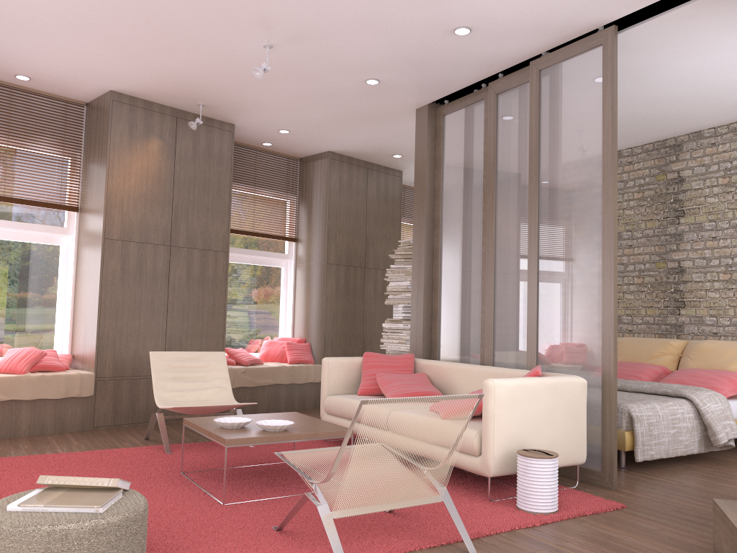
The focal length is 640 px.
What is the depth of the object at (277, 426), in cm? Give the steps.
Edges: (255, 422), (294, 422)
Real size ≈ 24.5 cm
Size in the image = 294 - 255 = 39 px
Distance from the camera = focal length · real size / size in the image = 640 · 24.5 / 39 = 402.1 cm
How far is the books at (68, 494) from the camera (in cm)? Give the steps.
Edges: (7, 510), (130, 483)
Real size ≈ 50.7 cm
Size in the image = √((130 - 7)² + (510 - 483)²) = 126 px
Distance from the camera = focal length · real size / size in the image = 640 · 50.7 / 126 = 257.5 cm
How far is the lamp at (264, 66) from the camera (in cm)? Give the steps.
Edges: (272, 45), (256, 77)
Real size ≈ 28.3 cm
Size in the image = √((272 - 256)² + (77 - 45)²) = 36 px
Distance from the camera = focal length · real size / size in the image = 640 · 28.3 / 36 = 503.1 cm
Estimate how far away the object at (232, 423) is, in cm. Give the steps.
Edges: (213, 420), (252, 420)
Real size ≈ 24.6 cm
Size in the image = 252 - 213 = 39 px
Distance from the camera = focal length · real size / size in the image = 640 · 24.6 / 39 = 403.7 cm
